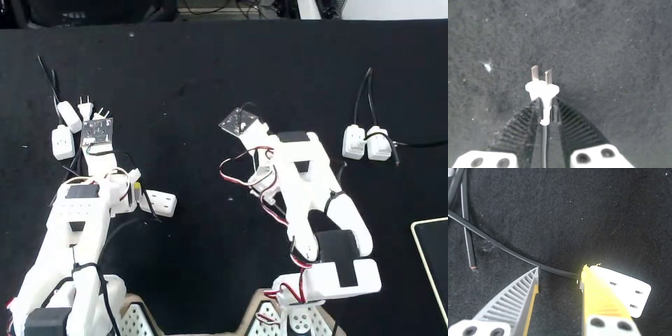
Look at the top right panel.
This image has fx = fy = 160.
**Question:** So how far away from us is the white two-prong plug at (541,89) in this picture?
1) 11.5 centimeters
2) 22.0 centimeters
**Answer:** 1)

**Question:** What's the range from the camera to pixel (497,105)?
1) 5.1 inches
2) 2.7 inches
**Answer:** 1)

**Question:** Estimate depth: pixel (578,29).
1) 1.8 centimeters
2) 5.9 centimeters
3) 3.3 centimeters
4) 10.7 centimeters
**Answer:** 4)

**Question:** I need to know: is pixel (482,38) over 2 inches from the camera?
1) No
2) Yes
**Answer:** 2)

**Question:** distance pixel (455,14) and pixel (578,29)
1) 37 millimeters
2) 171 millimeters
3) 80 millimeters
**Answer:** 3)

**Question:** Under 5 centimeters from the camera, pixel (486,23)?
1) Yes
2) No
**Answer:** 2)

